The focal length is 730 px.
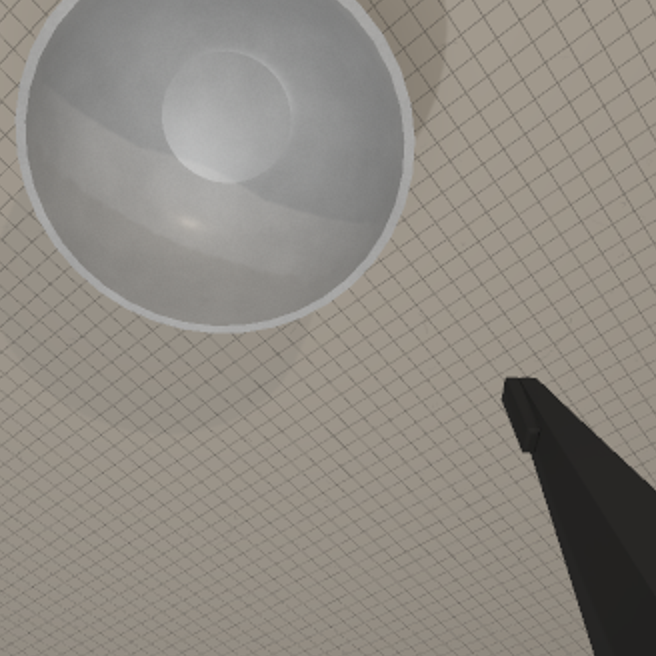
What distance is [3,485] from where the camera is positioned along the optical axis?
35.2cm

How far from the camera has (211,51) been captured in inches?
9.84

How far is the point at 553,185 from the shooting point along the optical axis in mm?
285

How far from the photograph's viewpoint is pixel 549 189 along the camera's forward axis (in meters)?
0.286

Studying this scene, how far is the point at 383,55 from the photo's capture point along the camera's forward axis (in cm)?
20.9

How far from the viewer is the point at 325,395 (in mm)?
331

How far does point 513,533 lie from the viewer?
38.0 cm

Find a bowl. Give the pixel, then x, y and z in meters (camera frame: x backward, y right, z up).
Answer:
[215, 135], at (-0.265, -0.041, 0.069)

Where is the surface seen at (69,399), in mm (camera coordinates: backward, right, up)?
(-327, -119, -33)

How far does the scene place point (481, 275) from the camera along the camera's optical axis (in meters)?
0.303
